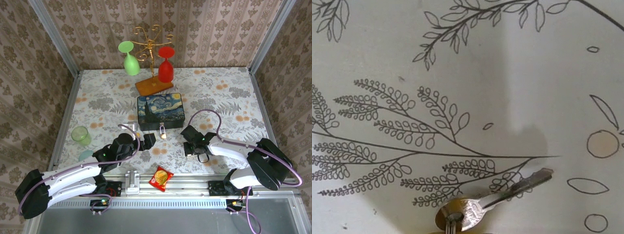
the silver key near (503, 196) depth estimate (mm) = 90
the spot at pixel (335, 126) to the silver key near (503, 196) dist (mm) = 52
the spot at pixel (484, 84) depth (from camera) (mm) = 87
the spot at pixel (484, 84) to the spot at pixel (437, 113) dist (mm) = 15
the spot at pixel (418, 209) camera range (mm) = 91
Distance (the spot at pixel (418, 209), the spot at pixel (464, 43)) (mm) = 49
